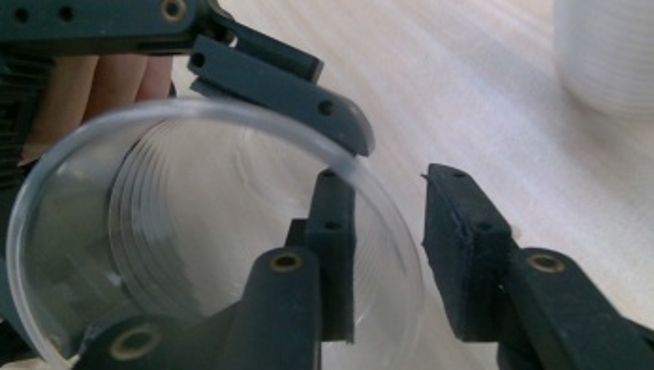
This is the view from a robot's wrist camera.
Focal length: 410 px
> Which is the more distant of the spot at pixel 404,40 and the spot at pixel 23,81?
My answer is the spot at pixel 404,40.
> Between the spot at pixel 421,107 and the spot at pixel 555,117, which is at greater depth?
The spot at pixel 421,107, by depth.
> depth check: the spot at pixel 72,121 beyond the spot at pixel 594,224? (Y/N)
N
> Would you say the spot at pixel 435,111 sits under 0.1 m away from the camera? (Y/N)
N
> Give an estimate of the distance between the spot at pixel 435,111 and the spot at pixel 23,81. (in m)
It's about 0.158 m.
